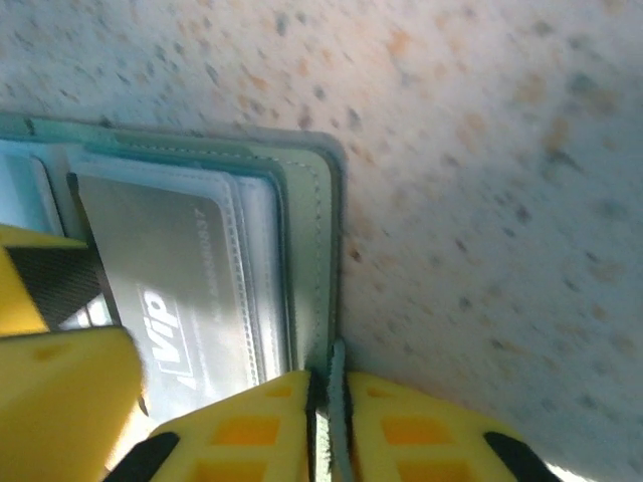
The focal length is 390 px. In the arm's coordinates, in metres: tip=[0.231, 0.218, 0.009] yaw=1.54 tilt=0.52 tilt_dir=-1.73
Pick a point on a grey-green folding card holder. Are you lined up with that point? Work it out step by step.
Grey-green folding card holder: at (304, 176)
Where the gripper would land: (328, 391)
Error right in the image: about -0.003 m
Error up in the image: about 0.051 m
Image right, in the arm's axes = (cos(yaw), sin(yaw)) = (cos(1.54), sin(1.54)) = (0.031, 1.000)
Image up, in the arm's axes = (-sin(yaw), cos(yaw)) = (-1.000, 0.031)
Move = error right * image right + error up * image up = -0.003 * (0.031, 1.000) + 0.051 * (-1.000, 0.031) = (-0.051, -0.001) m
New position = tip + move = (0.231, 0.218) + (-0.051, -0.001) = (0.180, 0.217) m
Distance to move = sqrt((-0.051)^2 + (-0.001)^2) = 0.051 m
Lined up (within 0.02 m)? 0.051 >= 0.02, so no
